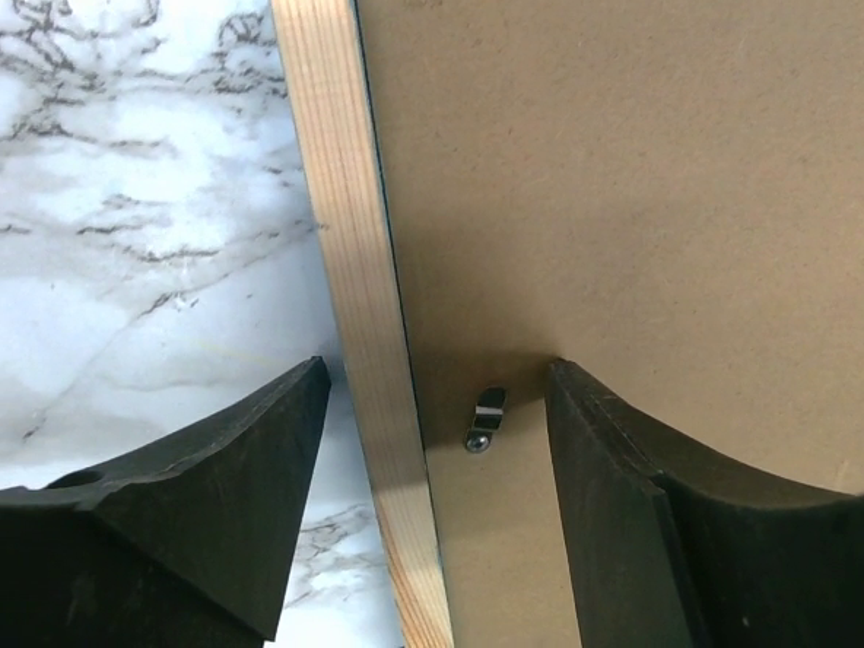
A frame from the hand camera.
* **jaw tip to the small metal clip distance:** 2.1 cm.
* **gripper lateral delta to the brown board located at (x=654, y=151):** 5.3 cm right.
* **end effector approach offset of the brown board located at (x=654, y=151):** 3.7 cm.
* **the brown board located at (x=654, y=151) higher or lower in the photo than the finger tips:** Higher.
